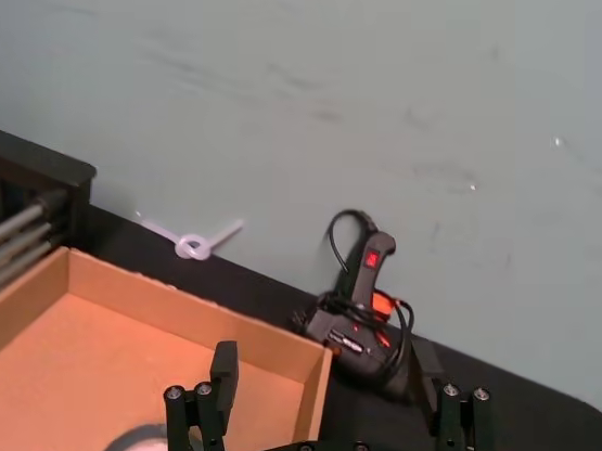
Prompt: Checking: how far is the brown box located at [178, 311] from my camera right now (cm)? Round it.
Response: Somewhere near 30 cm.

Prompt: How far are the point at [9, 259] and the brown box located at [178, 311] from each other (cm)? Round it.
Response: Just about 11 cm.

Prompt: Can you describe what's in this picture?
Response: An open cardboard box sits on a black surface beside a dark corded tool with red and orange parts, with a knotted pale strip near a grey wall and black gripper fingers in front.

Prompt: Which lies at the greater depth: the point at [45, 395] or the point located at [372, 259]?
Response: The point located at [372, 259] is the more distant one.

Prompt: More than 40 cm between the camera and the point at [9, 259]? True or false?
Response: False.

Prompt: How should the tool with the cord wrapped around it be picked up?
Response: By its handle, minding the cord.

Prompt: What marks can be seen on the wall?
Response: The wall has faint dark smudges and a few small white specks.

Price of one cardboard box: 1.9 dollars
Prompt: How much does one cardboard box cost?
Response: One cardboard box costs 1.9 dollars.

